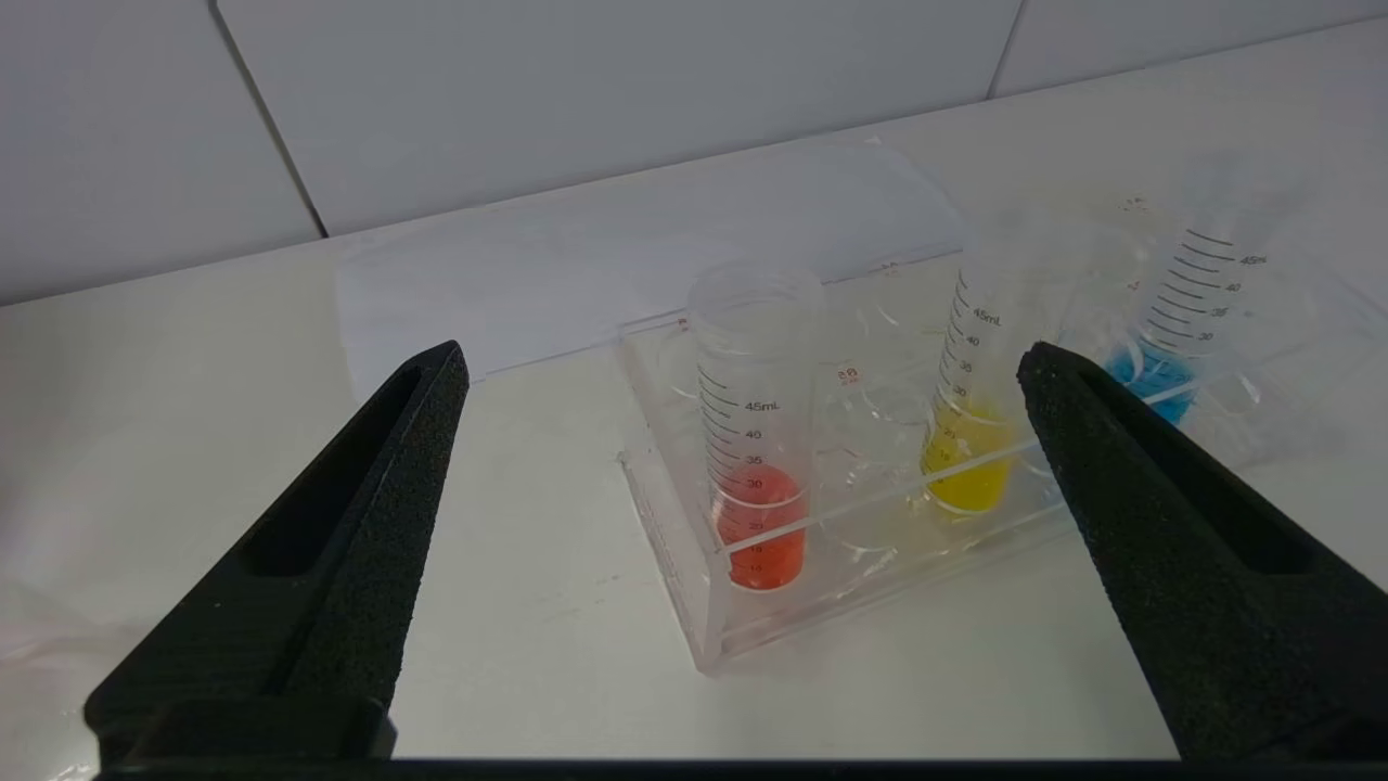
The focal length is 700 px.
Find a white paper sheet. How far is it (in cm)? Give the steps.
Pixel: (517, 280)
Opposite edges: (341, 330), (921, 173)
Size in the image = sqrt((921 - 341)^2 + (330 - 173)^2) = 601 px
Actual size: about 30.6 cm
Depth = focal length * actual size / size in the image = 700 * 30.6 / 601 = 35.6 cm
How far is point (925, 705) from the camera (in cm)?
22.0
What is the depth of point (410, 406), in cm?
9.8
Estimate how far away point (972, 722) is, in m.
0.217
